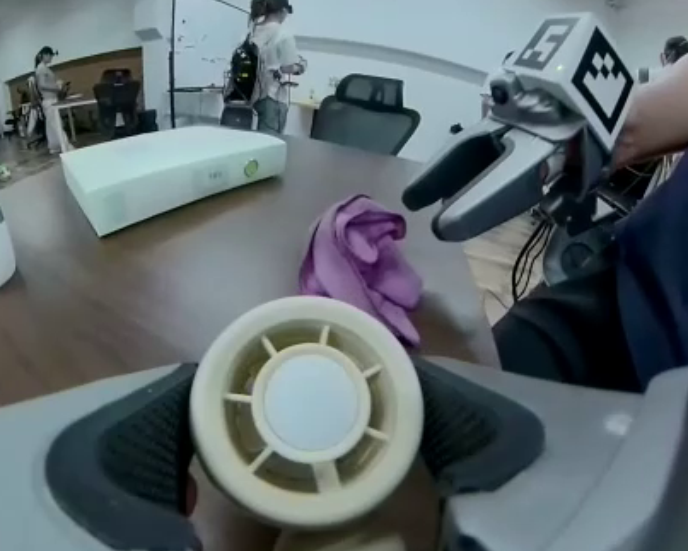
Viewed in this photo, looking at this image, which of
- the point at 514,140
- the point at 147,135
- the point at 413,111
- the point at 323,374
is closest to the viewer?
the point at 323,374

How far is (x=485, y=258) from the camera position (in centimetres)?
197.7

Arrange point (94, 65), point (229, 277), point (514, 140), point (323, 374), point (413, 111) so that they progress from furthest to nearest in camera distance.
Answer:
point (94, 65), point (413, 111), point (229, 277), point (514, 140), point (323, 374)

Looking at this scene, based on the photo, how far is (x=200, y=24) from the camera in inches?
53.56

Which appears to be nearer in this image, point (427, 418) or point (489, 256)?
point (427, 418)

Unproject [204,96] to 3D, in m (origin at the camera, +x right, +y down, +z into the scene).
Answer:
(-1.427, -1.878, 2.037)

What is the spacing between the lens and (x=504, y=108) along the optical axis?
0.170 meters

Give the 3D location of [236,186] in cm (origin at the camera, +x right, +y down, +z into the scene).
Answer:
(-16.3, -13.5, 35.5)

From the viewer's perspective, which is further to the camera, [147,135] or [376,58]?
[376,58]

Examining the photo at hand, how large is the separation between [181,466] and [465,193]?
0.204 metres

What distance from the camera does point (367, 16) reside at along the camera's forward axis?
1913 millimetres

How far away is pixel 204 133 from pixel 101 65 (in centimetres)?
434.4

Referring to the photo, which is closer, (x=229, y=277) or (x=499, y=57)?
(x=229, y=277)

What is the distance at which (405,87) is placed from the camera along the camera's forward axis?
95.20 inches

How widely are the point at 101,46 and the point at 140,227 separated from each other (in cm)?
453.7

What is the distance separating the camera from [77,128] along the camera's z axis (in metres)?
2.267

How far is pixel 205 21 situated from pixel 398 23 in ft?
6.369

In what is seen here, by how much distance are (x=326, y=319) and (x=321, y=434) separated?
36 mm

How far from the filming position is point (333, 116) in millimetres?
1157

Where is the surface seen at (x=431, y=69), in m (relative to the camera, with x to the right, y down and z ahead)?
(1.042, -2.181, 2.256)

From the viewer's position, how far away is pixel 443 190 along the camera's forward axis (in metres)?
0.226

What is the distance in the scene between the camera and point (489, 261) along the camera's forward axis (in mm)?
1944

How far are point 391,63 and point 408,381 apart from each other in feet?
10.566
